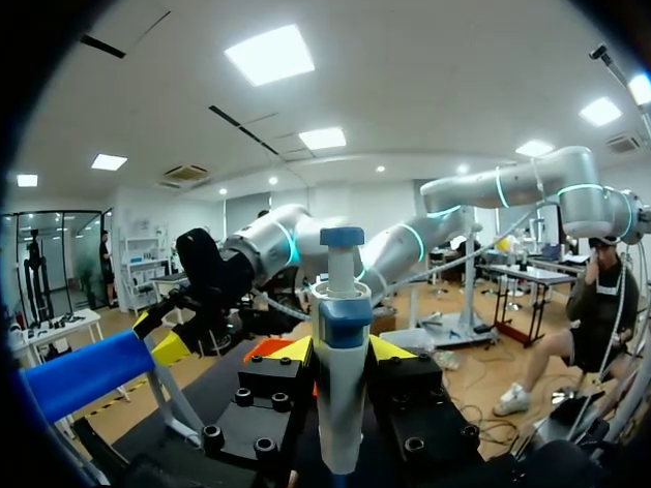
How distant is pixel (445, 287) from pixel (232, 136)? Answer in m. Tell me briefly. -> Estimated: 4.62 m.
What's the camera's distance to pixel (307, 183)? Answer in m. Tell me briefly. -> Looks like 5.21 m.
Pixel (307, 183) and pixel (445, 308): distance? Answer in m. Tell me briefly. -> I'd say 4.06 m.
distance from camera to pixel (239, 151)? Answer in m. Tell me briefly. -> It's about 3.10 m away.
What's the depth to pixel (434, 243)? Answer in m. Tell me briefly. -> Depth: 0.47 m.
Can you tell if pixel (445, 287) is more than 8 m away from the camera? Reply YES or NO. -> NO
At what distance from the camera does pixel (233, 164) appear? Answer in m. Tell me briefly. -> It's about 3.64 m away.
